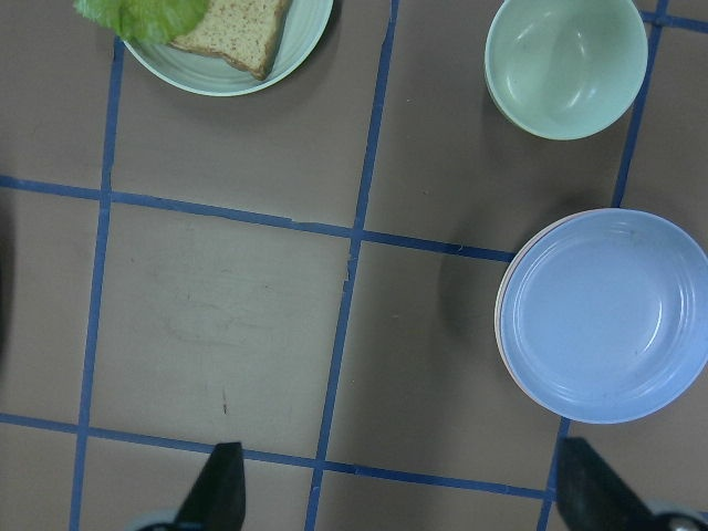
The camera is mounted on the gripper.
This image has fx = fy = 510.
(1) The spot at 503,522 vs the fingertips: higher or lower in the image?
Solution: Lower.
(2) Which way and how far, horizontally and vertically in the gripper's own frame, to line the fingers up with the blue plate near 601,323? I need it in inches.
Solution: 9.0 in to the right, 1.4 in down.
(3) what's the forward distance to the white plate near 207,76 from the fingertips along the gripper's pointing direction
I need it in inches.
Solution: About 12.9 in.
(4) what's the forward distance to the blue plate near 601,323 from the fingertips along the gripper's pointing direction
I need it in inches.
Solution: About 13.5 in.
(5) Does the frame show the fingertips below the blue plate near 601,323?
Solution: Yes.
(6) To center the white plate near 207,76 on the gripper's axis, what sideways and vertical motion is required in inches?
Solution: 5.9 in to the left, 7.8 in up.
